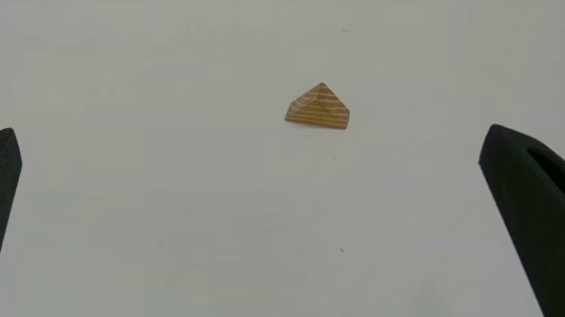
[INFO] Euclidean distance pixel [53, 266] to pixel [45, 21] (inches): 13.2
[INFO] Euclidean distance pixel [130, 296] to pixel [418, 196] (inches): 7.9
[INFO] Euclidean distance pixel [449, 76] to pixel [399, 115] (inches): 3.1
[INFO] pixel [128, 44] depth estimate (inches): 22.6
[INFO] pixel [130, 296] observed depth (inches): 13.7
